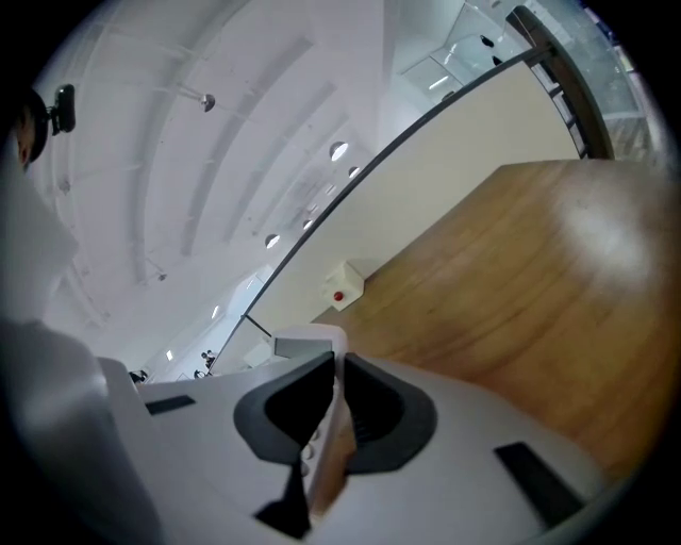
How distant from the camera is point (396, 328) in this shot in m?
0.276

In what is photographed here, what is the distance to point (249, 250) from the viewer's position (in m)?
4.573

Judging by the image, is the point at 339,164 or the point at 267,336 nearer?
the point at 267,336

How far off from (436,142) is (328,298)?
58.6 cm

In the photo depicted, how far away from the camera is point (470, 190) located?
0.384 meters

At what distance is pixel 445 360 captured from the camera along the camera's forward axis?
0.162m

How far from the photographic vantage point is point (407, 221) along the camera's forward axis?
0.468m

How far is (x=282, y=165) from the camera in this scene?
11.305 ft

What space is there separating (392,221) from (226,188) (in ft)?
13.301

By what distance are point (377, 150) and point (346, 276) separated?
4709mm

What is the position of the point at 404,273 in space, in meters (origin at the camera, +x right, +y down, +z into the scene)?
(0.160, -0.001, 0.396)

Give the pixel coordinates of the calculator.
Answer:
(325,426)

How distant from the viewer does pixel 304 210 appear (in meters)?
4.848

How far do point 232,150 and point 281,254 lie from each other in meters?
3.511

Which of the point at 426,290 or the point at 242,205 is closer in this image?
the point at 426,290

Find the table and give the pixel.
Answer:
(511, 288)

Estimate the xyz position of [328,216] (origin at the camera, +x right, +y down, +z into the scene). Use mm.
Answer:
(-46, -185, 505)

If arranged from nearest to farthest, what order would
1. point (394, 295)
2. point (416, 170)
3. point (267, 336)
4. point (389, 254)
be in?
point (394, 295) < point (416, 170) < point (389, 254) < point (267, 336)

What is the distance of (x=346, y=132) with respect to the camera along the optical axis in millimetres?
3447
